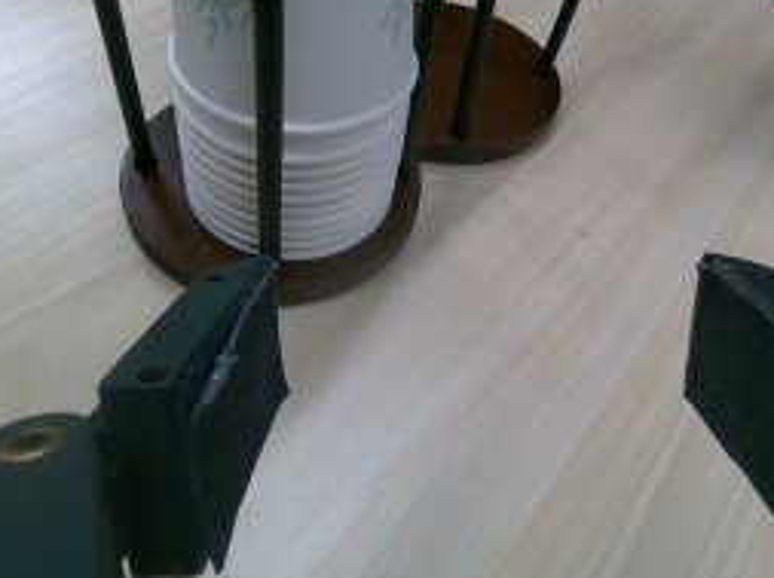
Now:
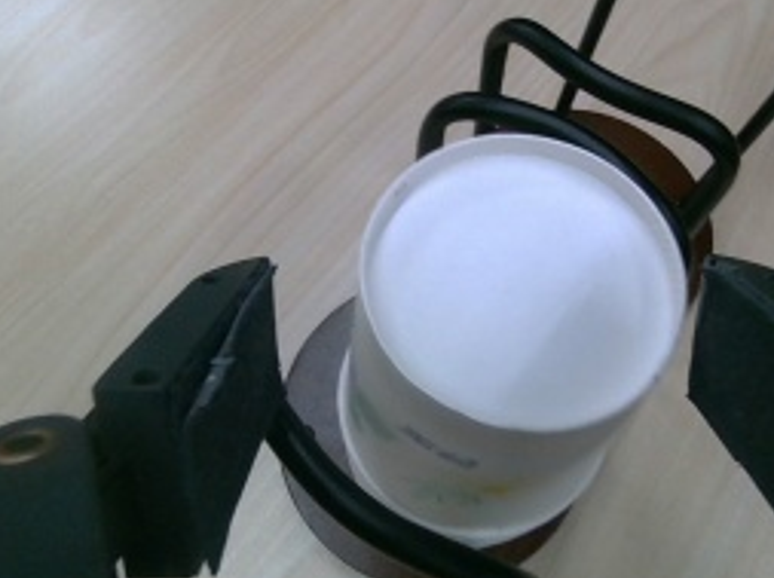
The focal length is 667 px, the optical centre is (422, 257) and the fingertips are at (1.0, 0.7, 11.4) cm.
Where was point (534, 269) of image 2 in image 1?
out of view
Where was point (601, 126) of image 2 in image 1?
[468, 12]
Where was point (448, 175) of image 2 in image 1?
out of view
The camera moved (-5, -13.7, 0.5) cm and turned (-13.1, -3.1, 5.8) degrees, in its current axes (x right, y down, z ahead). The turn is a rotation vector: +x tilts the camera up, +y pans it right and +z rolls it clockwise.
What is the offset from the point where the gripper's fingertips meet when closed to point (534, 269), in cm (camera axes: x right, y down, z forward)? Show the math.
Match in image 1: out of view, so can't triangulate
Depth by eye ≈ 11.2 cm
Right of the camera = (x − centre x) × depth / focal length = (534 − 422) × 11.2 / 667 = 1.9 cm
Down from the camera = (y − centre y) × depth / focal length = (269 − 257) × 11.2 / 667 = 0.2 cm
From the fingertips = (right, down, depth) − fingertips = (1.9, 0.2, 11.2) − (1.0, 0.7, 11.4) = (0.9, -0.5, -0.2) cm
If I closed now, would that point be between the fingertips? yes
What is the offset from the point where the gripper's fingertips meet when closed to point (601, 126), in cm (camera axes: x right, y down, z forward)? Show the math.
Match in image 1: (468, 12)
Lens distortion: small
Corrected for the turn = (468, 12) rotated by (13.1, 3.1, -5.8) degrees = (476, -188)
Shift in y = -188 − 126 = -314 px
Pixels from centre = -188 − 257 = -445 px
Depth = (focal length × move down − pixels from centre × move ahead) / shift = (667 × (-13.7) − (-445) × 0.5) / (-314) = (-9137.9 − (-222.5)) / (-314) = -8915.4 / (-314) = 28.4 cm
Right of the camera = (x − centre x) × depth / focal length = (601 − 422) × 28.4 / 667 = 7.6 cm
Down from the camera = (y − centre y) × depth / focal length = (126 − 257) × 28.4 / 667 = -5.6 cm
From the fingertips = (right, down, depth) − fingertips = (7.6, -5.6, 28.4) − (1.0, 0.7, 11.4) = (6.6, -6.3, 17.0) cm
If I closed now, would that point be between the fingertips? no
